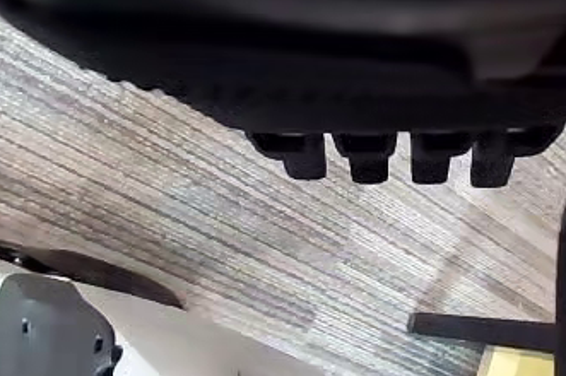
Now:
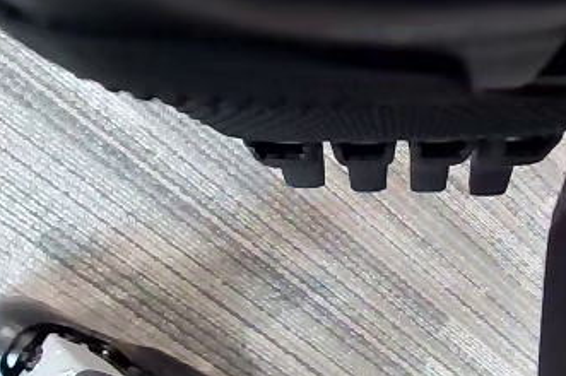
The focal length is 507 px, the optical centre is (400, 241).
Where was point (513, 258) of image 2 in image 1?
hidden
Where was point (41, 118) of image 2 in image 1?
out of view
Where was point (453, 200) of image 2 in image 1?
hidden
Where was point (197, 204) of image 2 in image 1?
[74, 92]
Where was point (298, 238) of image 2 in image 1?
[196, 118]
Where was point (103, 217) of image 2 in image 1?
out of view
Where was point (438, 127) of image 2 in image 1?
on the gripper
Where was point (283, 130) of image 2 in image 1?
on the gripper
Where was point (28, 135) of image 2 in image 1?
out of view
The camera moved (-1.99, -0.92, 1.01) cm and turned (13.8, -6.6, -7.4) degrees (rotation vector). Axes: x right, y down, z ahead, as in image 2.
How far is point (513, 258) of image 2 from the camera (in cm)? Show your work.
Same point in image 1: hidden, so can't triangulate
Depth ~ 49.0 cm
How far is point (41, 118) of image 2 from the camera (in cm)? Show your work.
Same point in image 1: out of view, so can't triangulate
Depth ~ 36.0 cm
